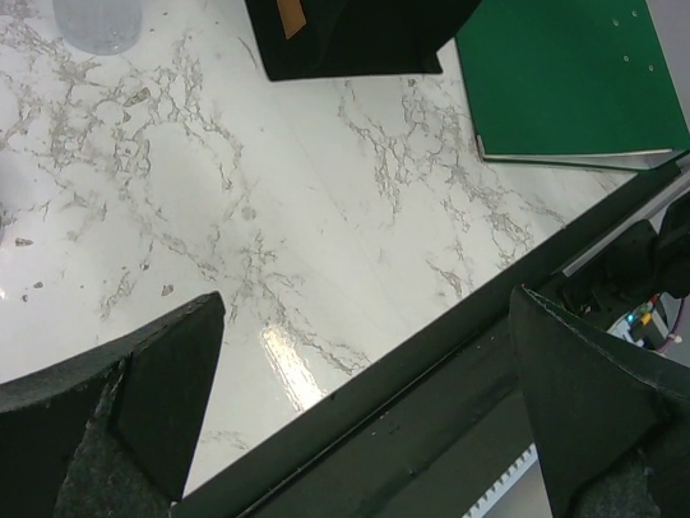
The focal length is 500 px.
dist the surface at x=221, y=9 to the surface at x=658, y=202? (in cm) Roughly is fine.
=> 60 centimeters
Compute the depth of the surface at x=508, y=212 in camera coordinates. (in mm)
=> 549 millimeters
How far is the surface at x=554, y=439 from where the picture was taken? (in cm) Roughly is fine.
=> 11 centimeters
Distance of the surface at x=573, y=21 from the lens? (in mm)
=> 609 millimeters
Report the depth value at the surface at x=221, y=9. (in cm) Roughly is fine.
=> 48 centimeters
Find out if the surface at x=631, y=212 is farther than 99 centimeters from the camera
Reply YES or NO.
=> NO
